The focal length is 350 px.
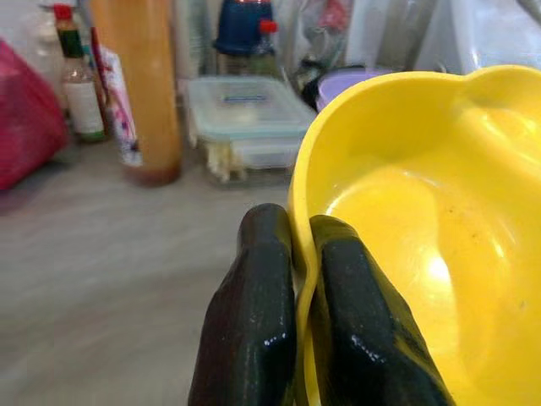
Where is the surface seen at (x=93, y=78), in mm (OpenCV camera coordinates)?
(-181, -124, 338)

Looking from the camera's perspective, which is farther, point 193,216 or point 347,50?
point 347,50

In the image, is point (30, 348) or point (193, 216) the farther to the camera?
point (193, 216)

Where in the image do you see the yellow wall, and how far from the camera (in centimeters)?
(422,220), 14.5 centimeters

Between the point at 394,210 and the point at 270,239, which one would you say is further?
the point at 394,210

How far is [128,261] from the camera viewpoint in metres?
0.235

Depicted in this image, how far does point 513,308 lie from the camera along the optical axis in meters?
0.128

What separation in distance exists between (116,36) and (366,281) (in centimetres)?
26.0

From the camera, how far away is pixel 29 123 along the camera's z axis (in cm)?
28.2

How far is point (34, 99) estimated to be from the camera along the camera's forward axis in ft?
0.941

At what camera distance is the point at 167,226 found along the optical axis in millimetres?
268

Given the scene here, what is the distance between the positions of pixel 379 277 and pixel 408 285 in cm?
7.6

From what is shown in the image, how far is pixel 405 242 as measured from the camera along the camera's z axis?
140 mm

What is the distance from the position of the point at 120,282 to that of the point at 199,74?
36.5 centimetres

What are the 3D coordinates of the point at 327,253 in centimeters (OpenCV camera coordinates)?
(1.1, 1.0, 7.0)

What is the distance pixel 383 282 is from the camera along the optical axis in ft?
0.214

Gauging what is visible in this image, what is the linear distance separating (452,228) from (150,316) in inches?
6.66

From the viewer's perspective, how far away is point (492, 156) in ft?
0.472
